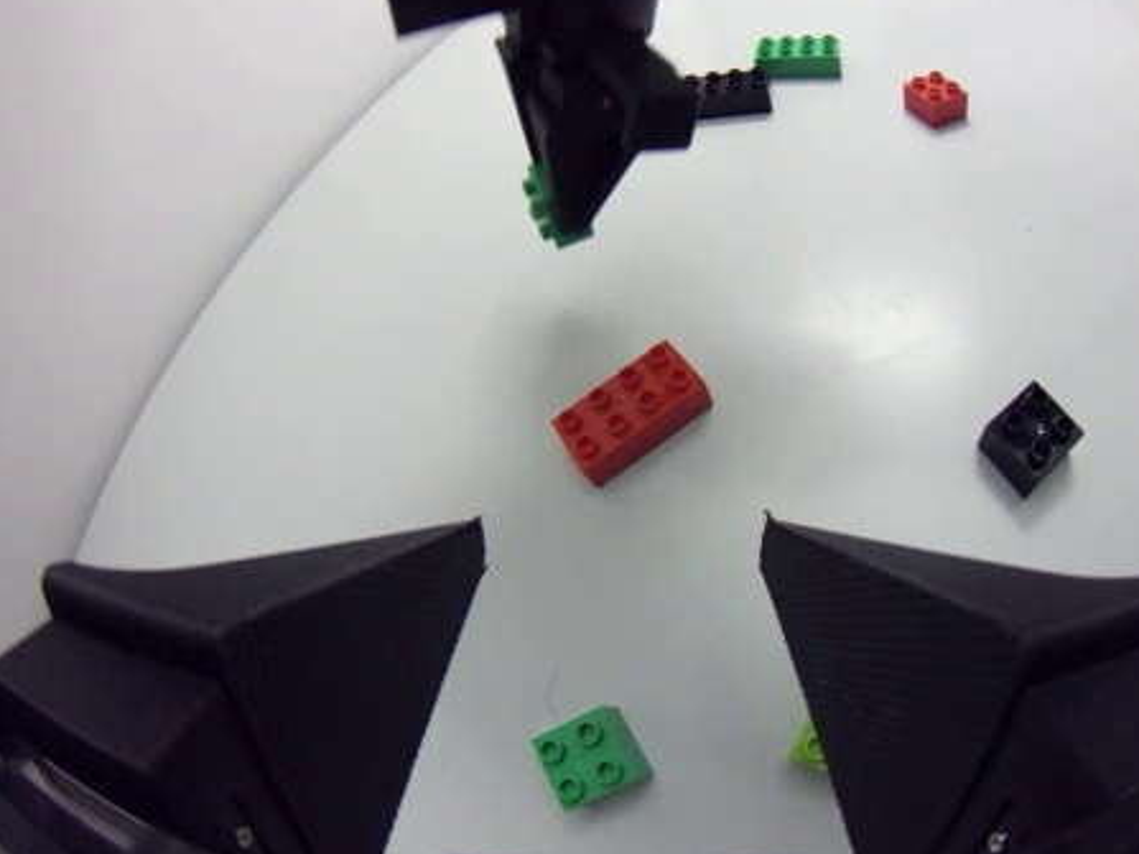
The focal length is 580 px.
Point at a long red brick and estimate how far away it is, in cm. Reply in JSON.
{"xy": [633, 411], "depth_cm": 24.3}
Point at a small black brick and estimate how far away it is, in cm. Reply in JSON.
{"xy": [1028, 437], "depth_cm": 17.8}
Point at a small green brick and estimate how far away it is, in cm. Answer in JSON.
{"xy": [592, 758], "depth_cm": 17.3}
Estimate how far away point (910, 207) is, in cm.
27.3
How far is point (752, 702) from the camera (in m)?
0.18
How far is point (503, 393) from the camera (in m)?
0.30
